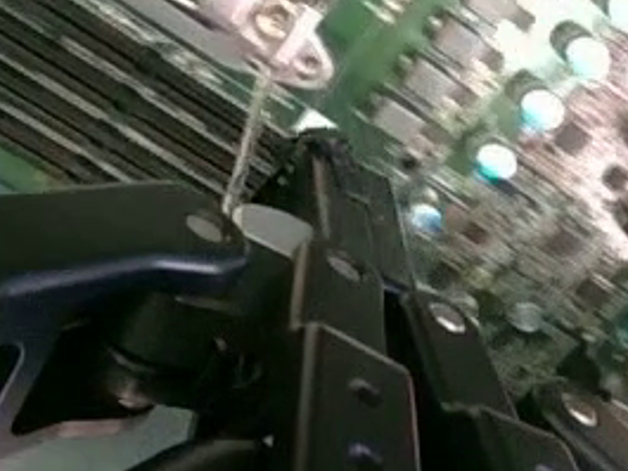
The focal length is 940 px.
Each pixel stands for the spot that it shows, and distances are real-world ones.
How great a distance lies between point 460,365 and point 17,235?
0.179 ft

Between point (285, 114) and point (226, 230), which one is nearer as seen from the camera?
point (226, 230)

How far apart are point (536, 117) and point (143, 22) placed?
3.38 inches

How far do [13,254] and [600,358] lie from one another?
18.6cm

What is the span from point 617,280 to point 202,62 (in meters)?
0.12

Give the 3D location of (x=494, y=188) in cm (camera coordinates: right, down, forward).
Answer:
(4.2, -1.1, 22.2)

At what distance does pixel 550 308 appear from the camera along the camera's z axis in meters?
0.24

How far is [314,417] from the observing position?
0.278 feet

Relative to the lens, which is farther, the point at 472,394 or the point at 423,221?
the point at 423,221

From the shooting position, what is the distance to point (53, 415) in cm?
10.4

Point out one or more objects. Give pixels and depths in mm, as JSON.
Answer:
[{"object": "thin metal lever", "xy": [247, 145], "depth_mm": 210}]

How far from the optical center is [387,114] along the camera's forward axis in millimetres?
204

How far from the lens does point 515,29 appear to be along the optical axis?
0.663 feet

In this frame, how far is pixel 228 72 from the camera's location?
205mm

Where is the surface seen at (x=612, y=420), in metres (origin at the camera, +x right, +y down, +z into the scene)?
(0.039, 0.024, 0.123)

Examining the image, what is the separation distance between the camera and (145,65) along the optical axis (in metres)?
0.20

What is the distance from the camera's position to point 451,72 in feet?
0.68
